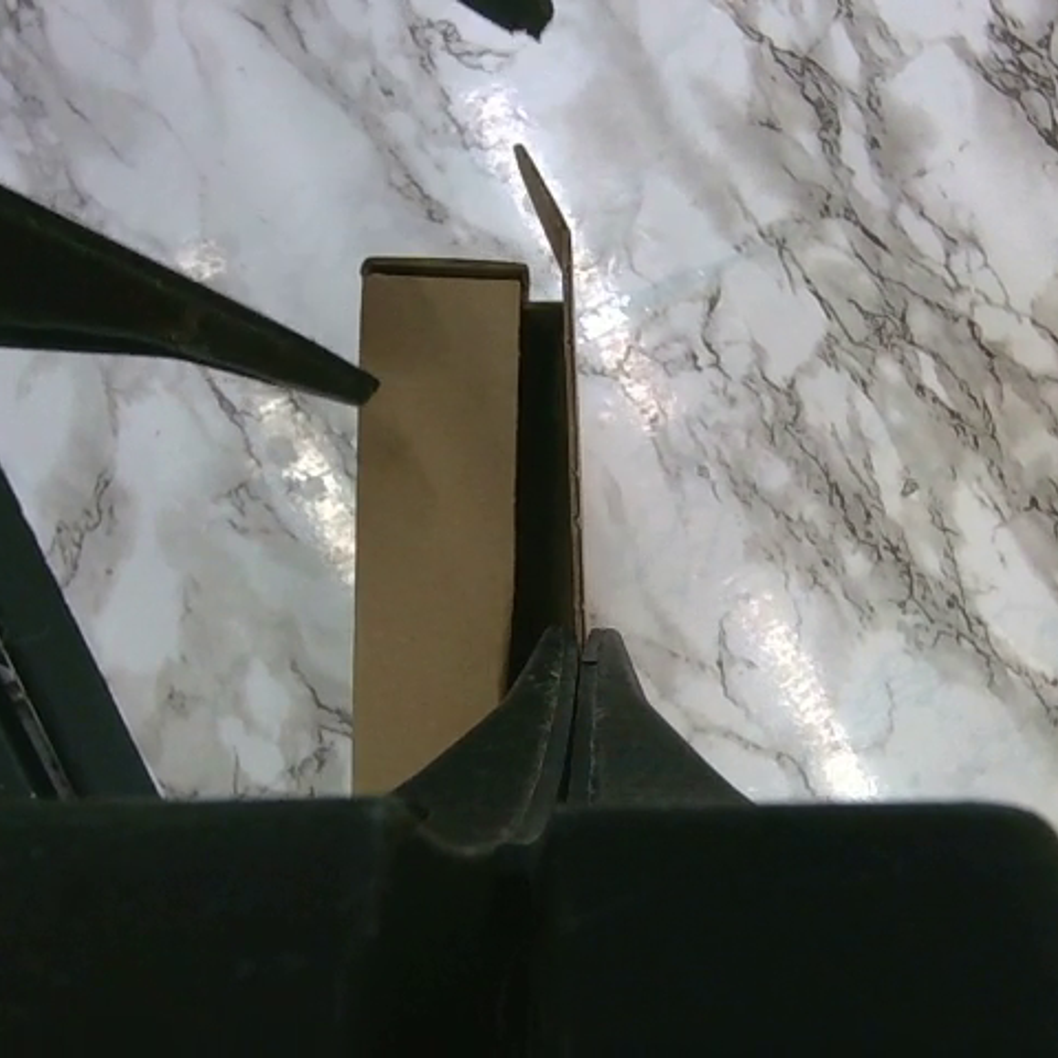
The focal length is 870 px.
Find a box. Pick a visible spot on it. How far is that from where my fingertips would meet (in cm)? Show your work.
Where the fingertips would meet: at (585, 648), depth ~ 14.9 cm
Box: at (470, 450), depth ~ 15.7 cm
Ahead = object depth - fingertip depth = 15.7 - 14.9 = 0.8 cm
Right of the fingertips ~ -2.1 cm
Down from the fingertips ~ -3.5 cm
Distance = sqrt(ahead**2 + right**2 + down**2) = sqrt(0.8**2 + (-2.1)**2 + (-3.5)**2) = 4.2 cm
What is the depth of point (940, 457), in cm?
29.4
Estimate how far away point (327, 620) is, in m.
0.292
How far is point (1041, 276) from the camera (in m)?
0.294
